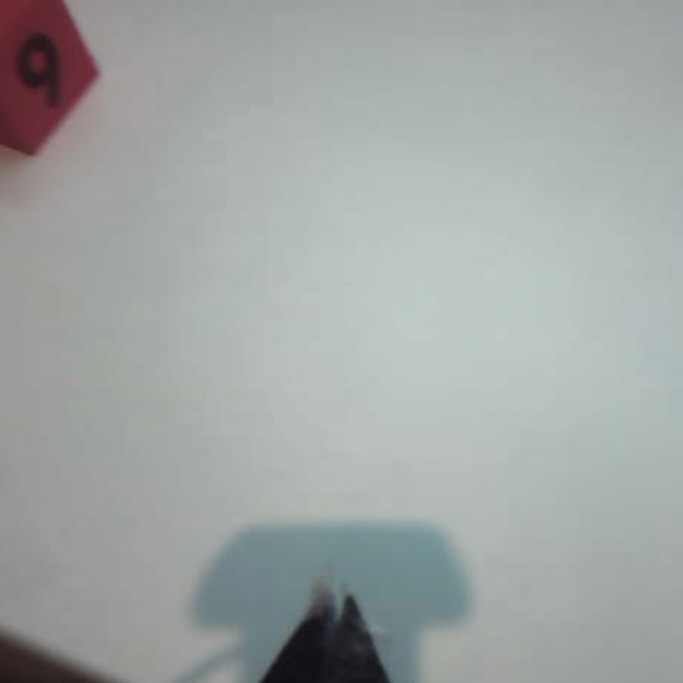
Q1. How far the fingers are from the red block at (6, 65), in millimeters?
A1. 256

